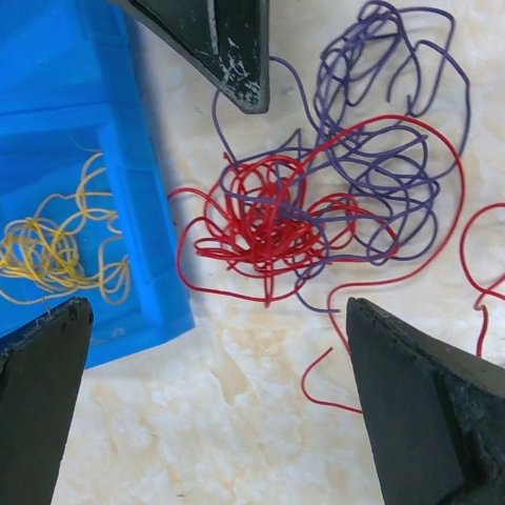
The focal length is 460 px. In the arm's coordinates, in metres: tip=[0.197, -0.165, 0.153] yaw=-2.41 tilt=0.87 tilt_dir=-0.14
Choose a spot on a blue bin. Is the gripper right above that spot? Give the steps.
Blue bin: pixel (32, 63)
Going straight down, the gripper lands at: (368, 240)
Error right in the image: about -0.290 m
Error up in the image: about 0.117 m
Image right, in the arm's axes = (cos(yaw), sin(yaw)) = (cos(-2.41), sin(-2.41)) = (-0.744, -0.668)
Image up, in the arm's axes = (-sin(yaw), cos(yaw)) = (0.668, -0.744)
Move = error right * image right + error up * image up = -0.290 * (-0.744, -0.668) + 0.117 * (0.668, -0.744) = (0.294, 0.107) m
Target = tip + move = (0.197, -0.165) + (0.294, 0.107) = (0.491, -0.058) m
Distance to move = sqrt(0.294^2 + 0.107^2) = 0.313 m
Lined up (within 0.02 m)? 0.313 >= 0.02, so no
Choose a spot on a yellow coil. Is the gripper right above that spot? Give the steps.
Yellow coil: pixel (35, 255)
Going straight down, the gripper lands at: (368, 240)
Error right in the image: about -0.253 m
Error up in the image: about -0.038 m
Image right, in the arm's axes = (cos(yaw), sin(yaw)) = (cos(-2.41), sin(-2.41)) = (-0.744, -0.668)
Image up, in the arm's axes = (-sin(yaw), cos(yaw)) = (0.668, -0.744)
Move = error right * image right + error up * image up = -0.253 * (-0.744, -0.668) + (-0.038) * (0.668, -0.744) = (0.163, 0.197) m
Target = tip + move = (0.197, -0.165) + (0.163, 0.197) = (0.360, 0.032) m
Distance to move = sqrt(0.163^2 + 0.197^2) = 0.256 m
Lined up (within 0.02 m)? 0.256 >= 0.02, so no
